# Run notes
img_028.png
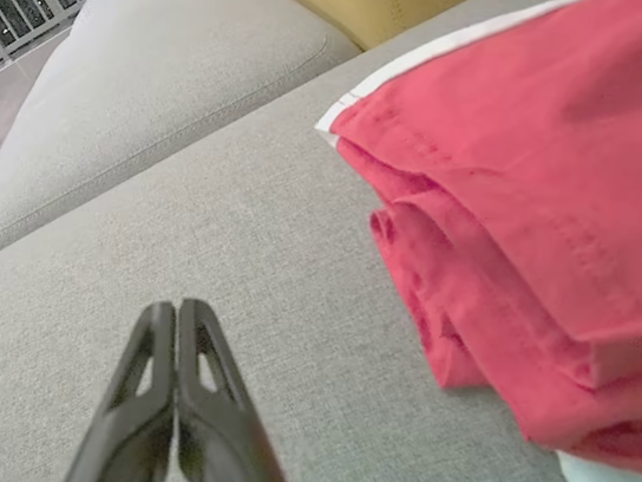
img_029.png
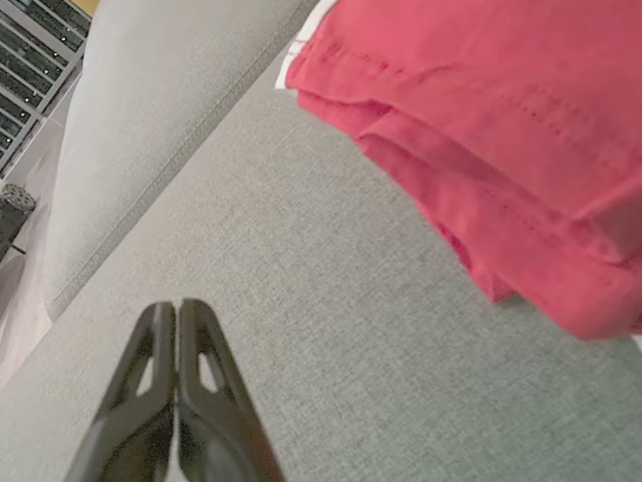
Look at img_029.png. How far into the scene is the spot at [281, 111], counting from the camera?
The spot at [281, 111] is at a depth of 38.6 centimeters.

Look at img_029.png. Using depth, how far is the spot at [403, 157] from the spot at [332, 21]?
The spot at [403, 157] and the spot at [332, 21] sit about 6.4 centimeters from each other.

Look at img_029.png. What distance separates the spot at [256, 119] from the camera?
The distance from the camera to the spot at [256, 119] is 40.9 centimeters.

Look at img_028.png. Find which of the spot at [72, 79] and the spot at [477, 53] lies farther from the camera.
Between the spot at [72, 79] and the spot at [477, 53], the object deeper in the scene is the spot at [72, 79].

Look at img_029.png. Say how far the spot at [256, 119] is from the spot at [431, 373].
The straight-line distance between the spot at [256, 119] and the spot at [431, 373] is 25.3 centimeters.

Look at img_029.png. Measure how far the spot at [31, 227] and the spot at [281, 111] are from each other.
The spot at [281, 111] lies at a distance from the spot at [31, 227] of about 289.8 centimeters.

